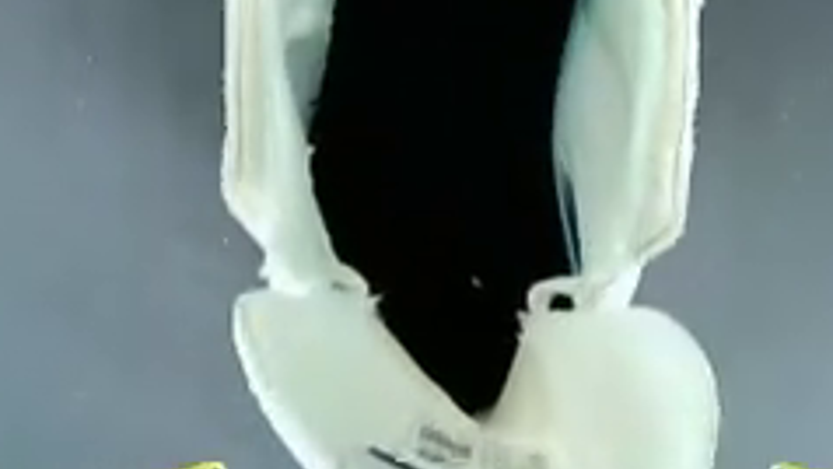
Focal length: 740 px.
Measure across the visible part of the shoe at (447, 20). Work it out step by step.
True span ≈ 7.7 cm
Edge pixels: (228, 30), (693, 9)
Span in pixels = √((693 - 228)² + (30 - 9)²) = 465 px
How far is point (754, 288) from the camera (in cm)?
24.4
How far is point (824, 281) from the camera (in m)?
0.243
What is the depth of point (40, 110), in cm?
22.0
